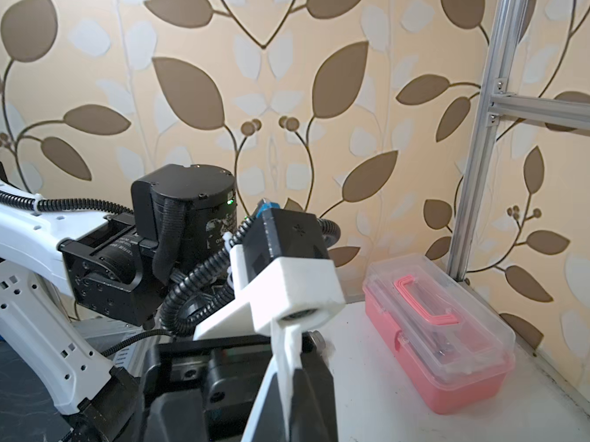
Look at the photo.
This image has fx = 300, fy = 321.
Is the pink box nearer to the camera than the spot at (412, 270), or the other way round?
the pink box
